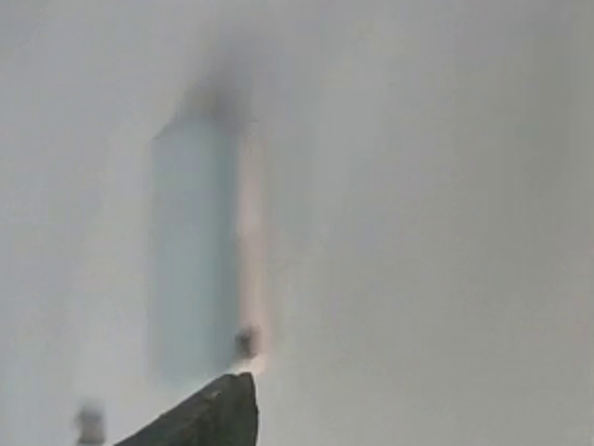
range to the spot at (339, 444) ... 35 cm
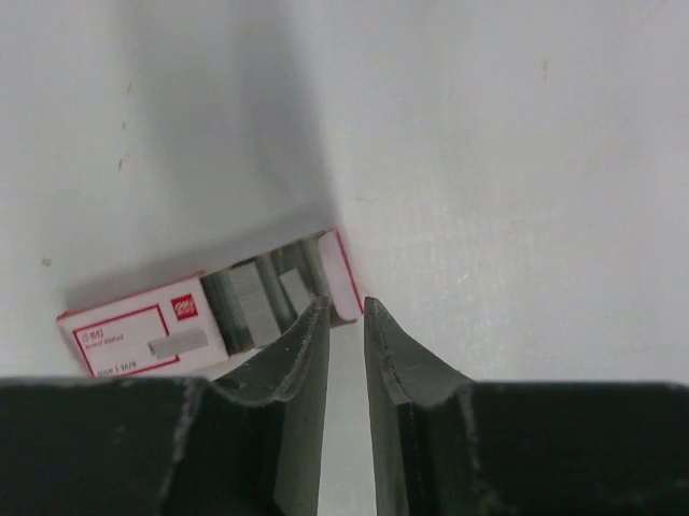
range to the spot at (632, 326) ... 18 cm
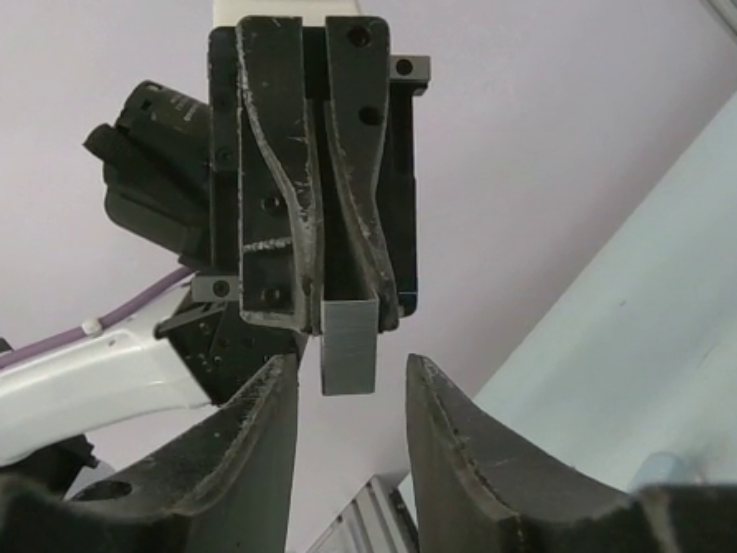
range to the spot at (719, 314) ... 56 cm
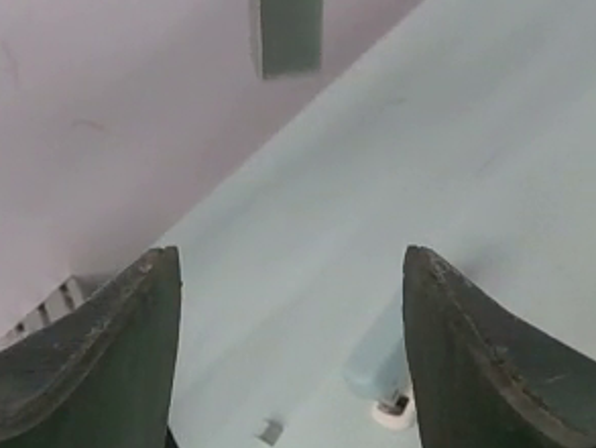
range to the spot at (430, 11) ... 80 cm
